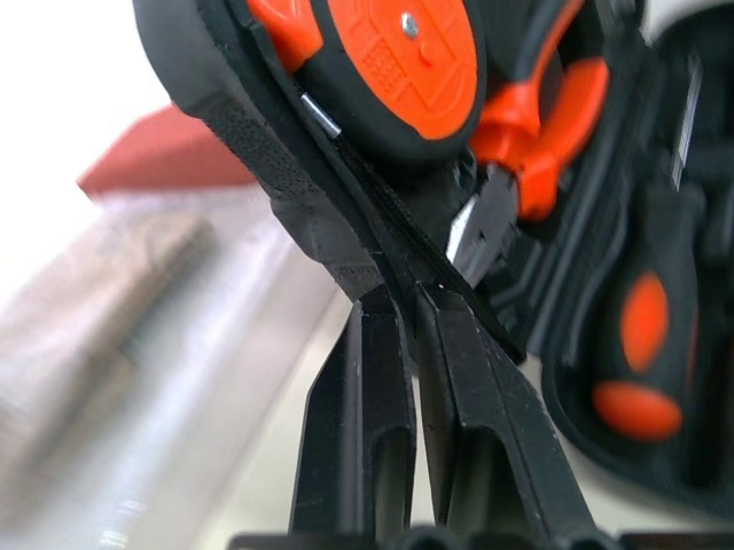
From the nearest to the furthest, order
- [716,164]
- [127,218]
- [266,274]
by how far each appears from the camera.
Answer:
[716,164] → [266,274] → [127,218]

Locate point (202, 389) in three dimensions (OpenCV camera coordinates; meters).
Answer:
(-0.079, 0.053, 0.217)

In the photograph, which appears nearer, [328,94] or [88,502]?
[328,94]

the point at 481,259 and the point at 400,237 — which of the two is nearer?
the point at 400,237

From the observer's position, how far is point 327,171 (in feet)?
0.255

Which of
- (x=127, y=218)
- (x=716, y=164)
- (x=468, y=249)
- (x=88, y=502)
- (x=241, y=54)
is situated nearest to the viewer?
(x=241, y=54)

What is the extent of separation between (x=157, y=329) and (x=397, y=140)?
228 mm

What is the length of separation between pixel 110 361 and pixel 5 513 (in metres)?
0.083

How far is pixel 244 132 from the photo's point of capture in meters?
0.076

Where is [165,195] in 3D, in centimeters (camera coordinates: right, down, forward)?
(-17.4, -7.2, 38.8)

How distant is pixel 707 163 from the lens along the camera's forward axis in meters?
0.159

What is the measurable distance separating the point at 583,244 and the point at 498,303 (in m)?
0.037

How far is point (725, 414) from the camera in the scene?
4.51 inches

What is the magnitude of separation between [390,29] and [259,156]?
35 millimetres

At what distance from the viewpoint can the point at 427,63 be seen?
9.2 centimetres

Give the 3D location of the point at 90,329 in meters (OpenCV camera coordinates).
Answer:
(-0.158, 0.029, 0.255)

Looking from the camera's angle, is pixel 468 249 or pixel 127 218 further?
pixel 127 218

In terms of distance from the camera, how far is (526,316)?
0.150 metres

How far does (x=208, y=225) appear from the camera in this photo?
31.1 centimetres

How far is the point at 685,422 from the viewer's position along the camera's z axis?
12.2cm

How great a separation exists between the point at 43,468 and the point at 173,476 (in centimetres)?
8.8

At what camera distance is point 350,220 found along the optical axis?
82 mm

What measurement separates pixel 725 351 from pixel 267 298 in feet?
0.626
